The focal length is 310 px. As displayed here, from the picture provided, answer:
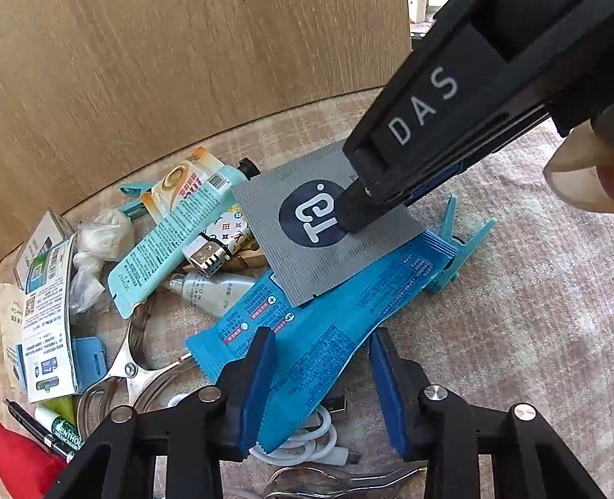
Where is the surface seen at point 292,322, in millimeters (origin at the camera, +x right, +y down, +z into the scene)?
(-6, 30, 121)

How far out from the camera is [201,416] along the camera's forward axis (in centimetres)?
6.7

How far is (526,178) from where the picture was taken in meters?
0.157

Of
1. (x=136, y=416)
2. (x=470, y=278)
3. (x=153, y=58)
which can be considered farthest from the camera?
(x=153, y=58)

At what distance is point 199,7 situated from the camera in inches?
5.74

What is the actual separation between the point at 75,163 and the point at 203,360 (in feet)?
0.720

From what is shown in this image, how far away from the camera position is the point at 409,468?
10.8 centimetres

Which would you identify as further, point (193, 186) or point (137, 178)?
point (137, 178)

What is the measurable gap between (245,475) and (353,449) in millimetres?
57

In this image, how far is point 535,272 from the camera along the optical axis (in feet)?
0.439

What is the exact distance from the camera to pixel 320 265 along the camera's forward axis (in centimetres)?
12.6

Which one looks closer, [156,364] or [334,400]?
[334,400]

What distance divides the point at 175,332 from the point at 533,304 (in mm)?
198

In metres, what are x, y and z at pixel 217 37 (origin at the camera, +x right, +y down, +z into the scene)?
(-0.064, -0.147, 0.168)

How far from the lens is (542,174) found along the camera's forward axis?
156 mm

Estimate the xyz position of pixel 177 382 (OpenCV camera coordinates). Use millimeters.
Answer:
(-71, 71, 142)

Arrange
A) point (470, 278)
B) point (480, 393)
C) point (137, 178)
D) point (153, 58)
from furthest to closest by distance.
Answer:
point (137, 178)
point (153, 58)
point (470, 278)
point (480, 393)

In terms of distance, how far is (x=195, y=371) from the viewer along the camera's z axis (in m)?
0.143

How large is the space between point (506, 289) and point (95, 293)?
0.241m

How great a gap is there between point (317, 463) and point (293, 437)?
0.83 inches

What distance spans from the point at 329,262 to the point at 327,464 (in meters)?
0.094

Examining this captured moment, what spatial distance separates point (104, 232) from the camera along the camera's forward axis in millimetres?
169

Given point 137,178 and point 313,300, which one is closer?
point 313,300
